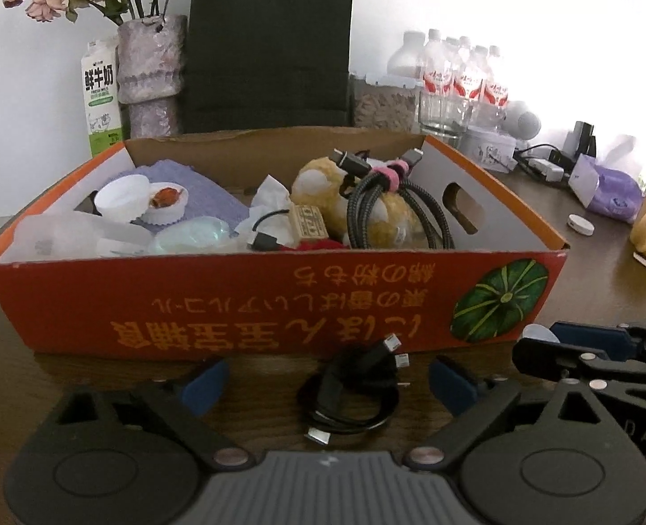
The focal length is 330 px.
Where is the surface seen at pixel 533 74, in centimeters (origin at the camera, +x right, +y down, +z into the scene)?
(43.1, -39.6, 50.8)

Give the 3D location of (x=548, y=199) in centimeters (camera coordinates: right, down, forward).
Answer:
(33.9, -9.9, 41.3)

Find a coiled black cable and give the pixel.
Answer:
[348,396]

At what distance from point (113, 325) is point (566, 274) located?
13.78 inches

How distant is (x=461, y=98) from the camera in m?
0.504

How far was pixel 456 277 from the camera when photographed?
0.461 ft

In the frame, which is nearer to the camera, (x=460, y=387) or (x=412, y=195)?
(x=460, y=387)

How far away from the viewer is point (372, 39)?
504 mm

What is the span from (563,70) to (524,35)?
124 millimetres

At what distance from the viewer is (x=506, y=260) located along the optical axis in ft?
0.454

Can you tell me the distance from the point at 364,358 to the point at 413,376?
3.6cm

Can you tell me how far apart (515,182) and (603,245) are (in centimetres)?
18.7

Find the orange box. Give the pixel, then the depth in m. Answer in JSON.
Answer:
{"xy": [226, 309], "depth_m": 0.138}

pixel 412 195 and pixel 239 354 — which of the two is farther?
pixel 412 195

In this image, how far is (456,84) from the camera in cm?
49.7

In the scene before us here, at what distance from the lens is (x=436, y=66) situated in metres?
0.490

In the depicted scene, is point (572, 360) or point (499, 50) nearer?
point (572, 360)

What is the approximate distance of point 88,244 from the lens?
0.439ft

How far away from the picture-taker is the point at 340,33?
15.80 inches
